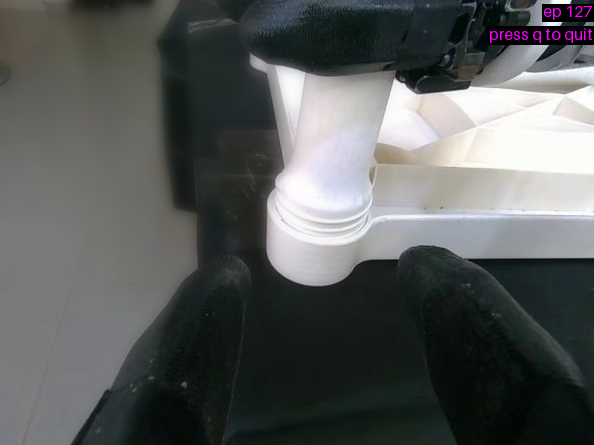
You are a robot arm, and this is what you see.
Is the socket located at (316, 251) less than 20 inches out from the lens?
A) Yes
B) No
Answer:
A
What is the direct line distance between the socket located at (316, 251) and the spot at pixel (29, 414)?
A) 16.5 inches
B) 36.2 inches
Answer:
B
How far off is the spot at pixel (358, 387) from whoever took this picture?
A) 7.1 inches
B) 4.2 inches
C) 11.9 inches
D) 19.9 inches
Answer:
A
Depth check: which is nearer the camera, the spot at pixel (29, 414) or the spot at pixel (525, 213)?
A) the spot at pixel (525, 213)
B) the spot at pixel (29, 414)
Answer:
A
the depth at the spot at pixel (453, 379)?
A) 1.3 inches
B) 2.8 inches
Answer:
B
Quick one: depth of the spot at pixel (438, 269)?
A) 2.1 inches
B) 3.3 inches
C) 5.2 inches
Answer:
B
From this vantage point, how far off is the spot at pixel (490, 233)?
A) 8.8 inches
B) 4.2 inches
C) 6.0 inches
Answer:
A
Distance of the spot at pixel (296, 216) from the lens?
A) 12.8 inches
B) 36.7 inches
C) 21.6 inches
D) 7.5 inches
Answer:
D
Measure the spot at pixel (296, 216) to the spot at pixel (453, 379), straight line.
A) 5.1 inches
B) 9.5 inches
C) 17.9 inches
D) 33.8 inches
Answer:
A
